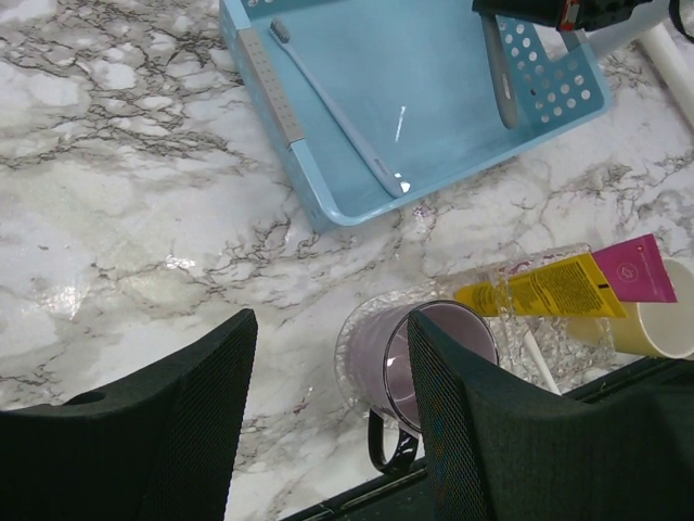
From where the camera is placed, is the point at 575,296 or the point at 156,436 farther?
the point at 575,296

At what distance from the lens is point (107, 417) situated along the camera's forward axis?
60 millimetres

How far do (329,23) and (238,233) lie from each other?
8.35 inches

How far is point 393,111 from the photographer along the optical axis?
0.40 metres

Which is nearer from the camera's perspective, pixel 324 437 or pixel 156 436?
pixel 156 436

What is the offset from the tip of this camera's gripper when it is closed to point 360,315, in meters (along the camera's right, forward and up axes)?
(0.015, 0.213, -0.023)

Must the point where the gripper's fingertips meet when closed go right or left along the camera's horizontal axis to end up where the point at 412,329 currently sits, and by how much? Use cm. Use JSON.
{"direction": "right", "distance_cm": 2.6}

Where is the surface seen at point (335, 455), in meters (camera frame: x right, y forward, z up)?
(-0.012, 0.340, -0.152)

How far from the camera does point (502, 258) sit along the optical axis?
0.42 meters

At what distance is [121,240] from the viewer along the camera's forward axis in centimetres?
30.9

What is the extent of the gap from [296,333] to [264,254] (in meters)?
0.07

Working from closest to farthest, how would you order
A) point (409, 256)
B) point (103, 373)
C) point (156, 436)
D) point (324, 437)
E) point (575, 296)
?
1. point (156, 436)
2. point (575, 296)
3. point (103, 373)
4. point (324, 437)
5. point (409, 256)

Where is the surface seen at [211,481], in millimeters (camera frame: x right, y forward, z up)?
(-33, 102, -52)

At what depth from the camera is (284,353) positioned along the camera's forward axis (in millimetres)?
337

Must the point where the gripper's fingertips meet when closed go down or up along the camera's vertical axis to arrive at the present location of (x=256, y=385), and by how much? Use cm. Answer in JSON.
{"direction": "down", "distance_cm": 7.4}

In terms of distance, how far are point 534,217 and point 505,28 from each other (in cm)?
19.3

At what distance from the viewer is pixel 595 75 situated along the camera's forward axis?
37.2 centimetres

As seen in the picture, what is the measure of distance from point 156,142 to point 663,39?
577 millimetres

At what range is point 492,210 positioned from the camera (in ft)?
1.38

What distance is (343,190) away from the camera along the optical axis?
367 millimetres

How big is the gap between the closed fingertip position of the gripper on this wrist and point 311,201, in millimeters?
157

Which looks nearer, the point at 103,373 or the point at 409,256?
the point at 103,373

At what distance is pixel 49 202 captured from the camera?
29.7cm

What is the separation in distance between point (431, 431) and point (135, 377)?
0.229 feet

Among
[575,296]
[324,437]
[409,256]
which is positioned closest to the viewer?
[575,296]

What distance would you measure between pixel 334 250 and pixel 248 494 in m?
0.20

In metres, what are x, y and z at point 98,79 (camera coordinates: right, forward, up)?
(-0.191, 0.317, 0.140)
